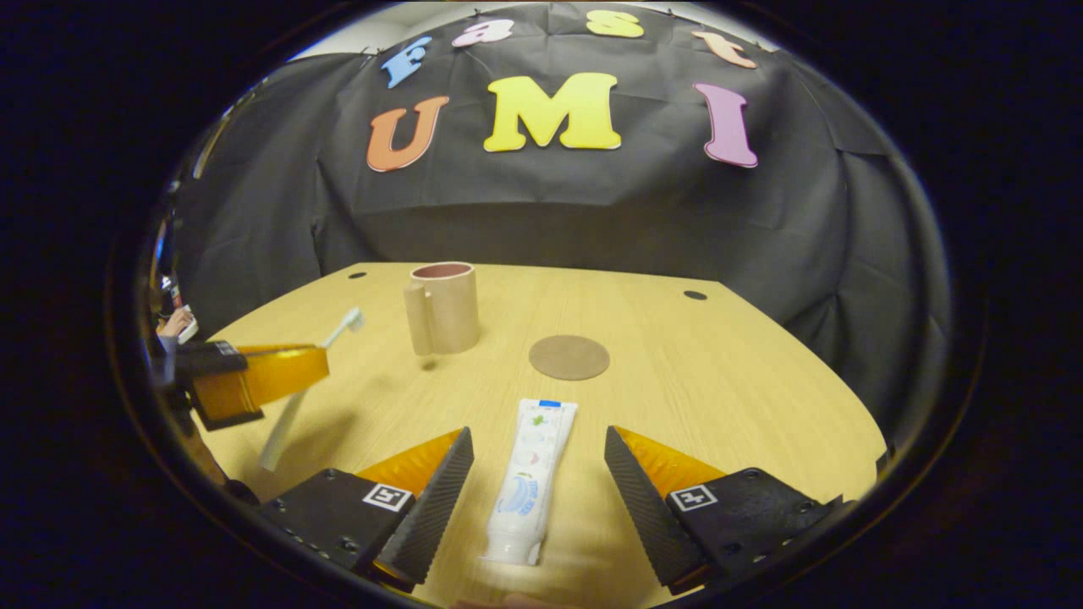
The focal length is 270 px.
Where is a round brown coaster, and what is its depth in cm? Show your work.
Pixel: (569, 358)
Edge pixels: (529, 358), (609, 358)
Size in pixels = 609 − 529 = 80 px
Actual size ≈ 9.2 cm
Distance = focal length × actual size / size in pixels = 270 × 9.2 / 80 = 31.1 cm
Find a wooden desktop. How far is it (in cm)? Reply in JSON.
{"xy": [718, 397], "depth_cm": 22.6}
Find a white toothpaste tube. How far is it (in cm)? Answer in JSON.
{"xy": [529, 477], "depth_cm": 13.8}
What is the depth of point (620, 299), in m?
0.486
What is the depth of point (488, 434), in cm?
19.5
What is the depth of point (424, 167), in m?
0.630
